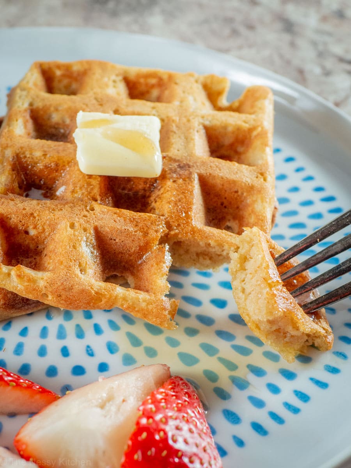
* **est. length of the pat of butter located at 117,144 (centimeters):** 2.7
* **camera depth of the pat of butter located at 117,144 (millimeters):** 223
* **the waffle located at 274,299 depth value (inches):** 8.0
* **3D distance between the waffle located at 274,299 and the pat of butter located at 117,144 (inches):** 2.7
